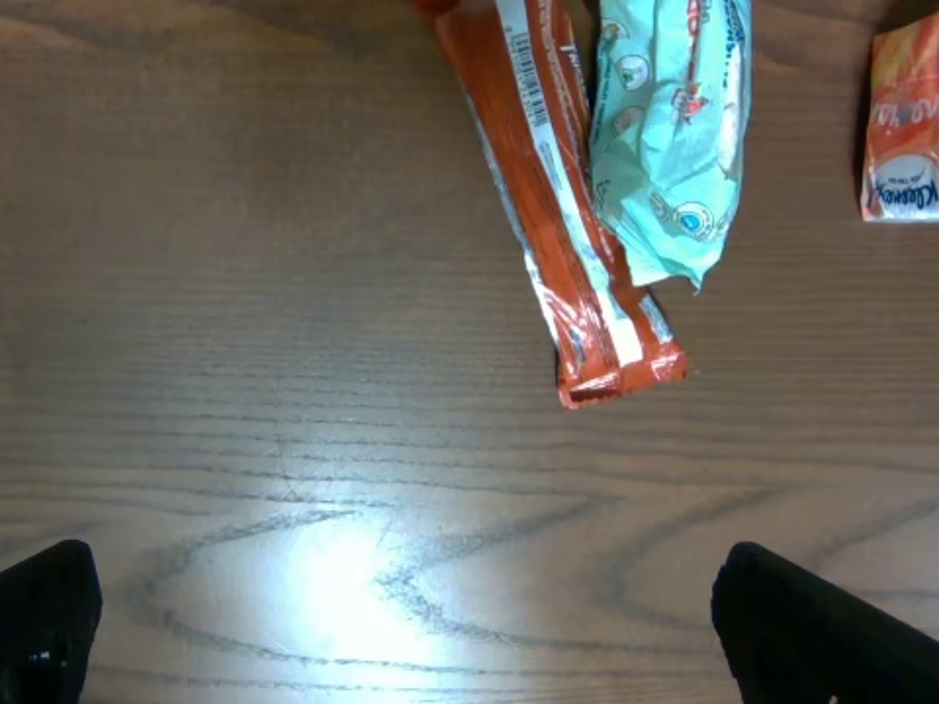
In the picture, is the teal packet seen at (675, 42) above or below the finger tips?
above

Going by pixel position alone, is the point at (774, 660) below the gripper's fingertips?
yes

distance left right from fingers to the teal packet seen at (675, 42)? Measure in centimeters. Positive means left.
-8.9

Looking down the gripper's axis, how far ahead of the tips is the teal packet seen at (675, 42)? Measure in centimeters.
15.9

